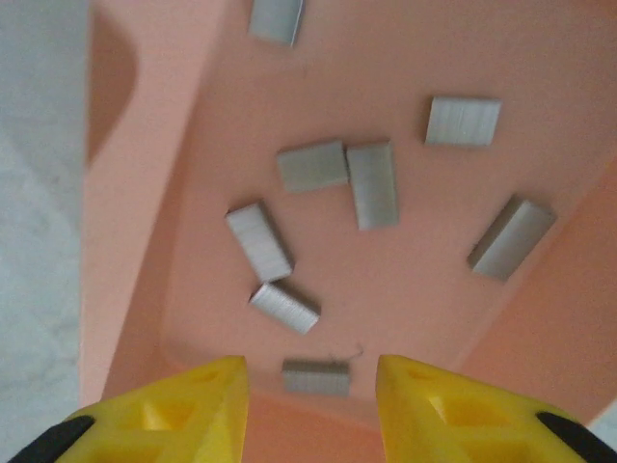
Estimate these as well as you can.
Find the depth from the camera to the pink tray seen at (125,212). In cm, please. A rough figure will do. 10 cm.
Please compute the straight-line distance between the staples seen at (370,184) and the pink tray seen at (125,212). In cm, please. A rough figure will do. 7 cm.
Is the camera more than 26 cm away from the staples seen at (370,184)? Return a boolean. False
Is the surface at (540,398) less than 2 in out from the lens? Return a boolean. False
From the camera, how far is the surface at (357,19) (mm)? 96 mm.
